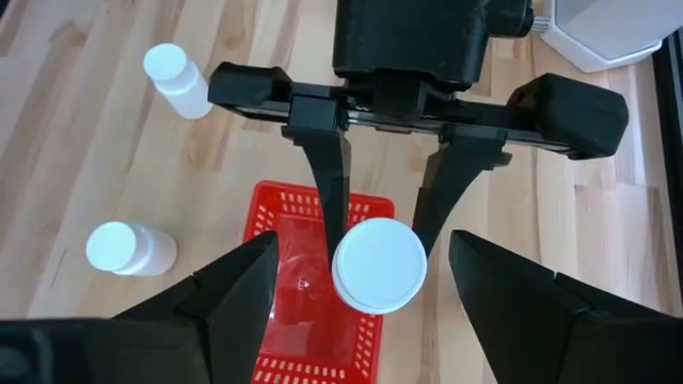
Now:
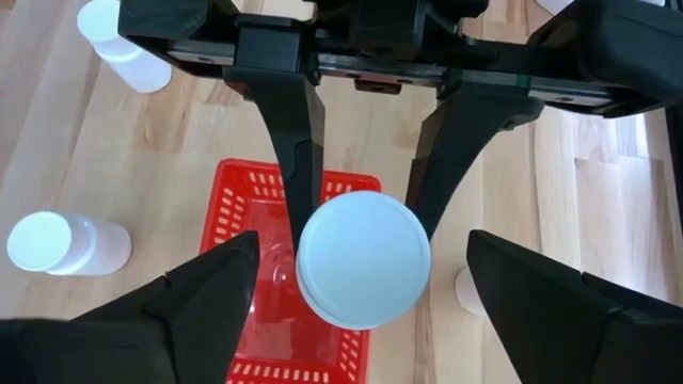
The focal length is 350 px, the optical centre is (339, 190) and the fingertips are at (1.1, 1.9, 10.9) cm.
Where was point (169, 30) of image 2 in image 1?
[245, 100]
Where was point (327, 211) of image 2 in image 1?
[355, 235]
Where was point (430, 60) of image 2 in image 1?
[432, 118]
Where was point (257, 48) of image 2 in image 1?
[305, 111]
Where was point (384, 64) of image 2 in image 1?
[397, 120]
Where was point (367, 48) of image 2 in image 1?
[384, 113]
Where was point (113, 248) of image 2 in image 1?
[164, 253]
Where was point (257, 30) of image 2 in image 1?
[305, 98]
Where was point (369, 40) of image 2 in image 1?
[386, 110]
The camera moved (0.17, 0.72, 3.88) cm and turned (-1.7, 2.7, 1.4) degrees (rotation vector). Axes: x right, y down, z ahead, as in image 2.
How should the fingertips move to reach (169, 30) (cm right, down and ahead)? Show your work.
In image 1: (245, 100)
Lens distortion: small
Corrected for the turn = (245, 100) rotated by (1.7, -2.7, -1.4) degrees = (224, 90)
Parallax in y = 90 - 30 = 60 px
Pixels from centre = 90 - 190 = -100 px
Depth = (focal length * move down - pixels from centre * move ahead) / parallax = (350 * 0.72 - (-100) * 3.88) / 60 = (252 - (-388)) / 60 = 640 / 60 = 10.7 cm
Right of the camera = (x - centre x) * depth / focal length = (169 - 339) * 10.7 / 350 = -5.2 cm
Down from the camera = (y - centre y) * depth / focal length = (30 - 190) * 10.7 / 350 = -4.9 cm
Offset = (right, down, depth) - fingertips = (-5.2, -4.9, 10.7) - (1.1, 1.9, 10.9) = (-6.3, -6.8, -0.2) cm
Between the fingers? no
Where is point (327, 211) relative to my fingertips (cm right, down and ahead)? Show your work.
In image 1: (355, 235)
Lens distortion: small, but the point shifts too little to triangulate reliably
Depth by eye ~ 9.4 cm
Right of the camera = (x - centre x) * depth / focal length = (327 - 339) * 9.4 / 350 = -0.3 cm
Down from the camera = (y - centre y) * depth / focal length = (211 - 190) * 9.4 / 350 = 0.6 cm
Offset = (right, down, depth) - fingertips = (-0.3, 0.6, 9.4) - (1.1, 1.9, 10.9) = (-1.4, -1.3, -1.5) cm
Between the fingers? maybe
